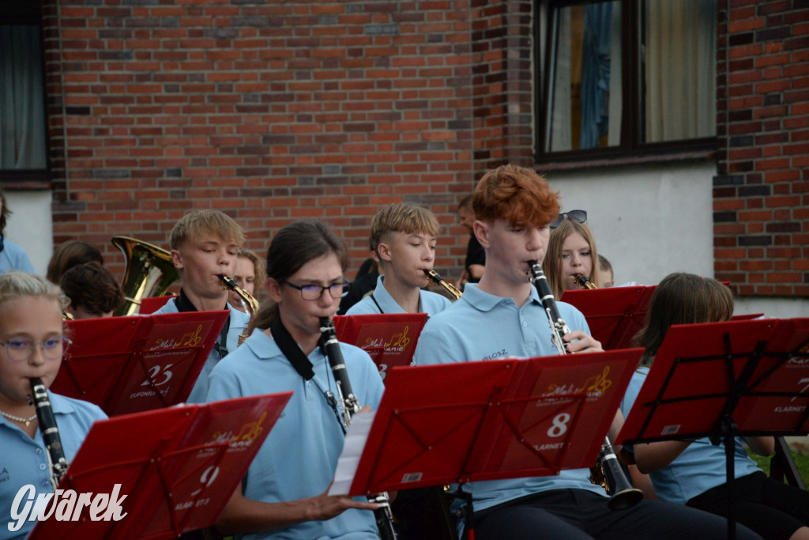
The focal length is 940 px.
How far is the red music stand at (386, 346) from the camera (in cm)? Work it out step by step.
Edges: (334, 319), (427, 319)
Actual span ≈ 39.0 cm
Span in pixels = 427 − 334 = 93 px
Distance from the camera = focal length × actual span ÷ span in pixels = 940 × 39.0 ÷ 93 = 394.2 cm
